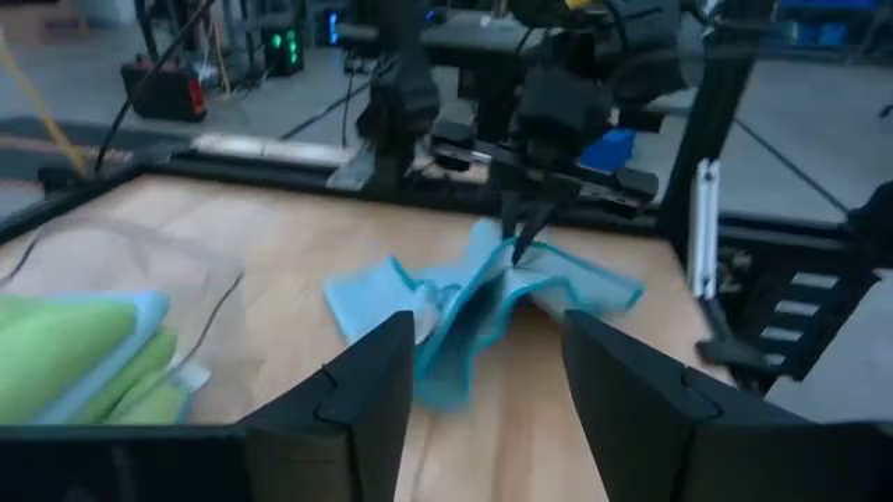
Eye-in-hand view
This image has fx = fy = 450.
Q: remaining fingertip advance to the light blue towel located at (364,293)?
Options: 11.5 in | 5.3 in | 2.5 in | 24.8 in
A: 11.5 in
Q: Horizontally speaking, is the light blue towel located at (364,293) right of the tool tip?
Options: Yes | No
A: No
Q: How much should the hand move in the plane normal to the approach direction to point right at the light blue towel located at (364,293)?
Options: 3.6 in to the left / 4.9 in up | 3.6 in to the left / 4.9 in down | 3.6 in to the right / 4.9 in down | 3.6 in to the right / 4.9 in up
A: 3.6 in to the left / 4.9 in down
